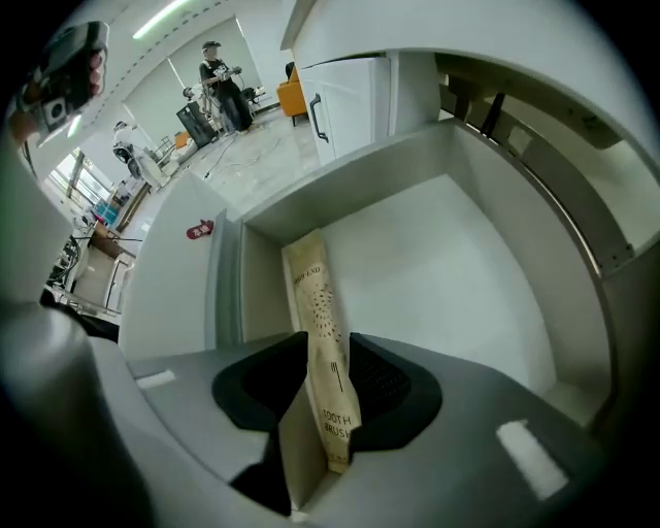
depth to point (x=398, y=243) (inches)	5
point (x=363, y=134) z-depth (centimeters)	14
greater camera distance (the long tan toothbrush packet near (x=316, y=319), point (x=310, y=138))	point (x=310, y=138)
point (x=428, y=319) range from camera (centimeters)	10
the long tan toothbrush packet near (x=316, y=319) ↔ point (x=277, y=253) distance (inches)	3
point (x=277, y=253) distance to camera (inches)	6
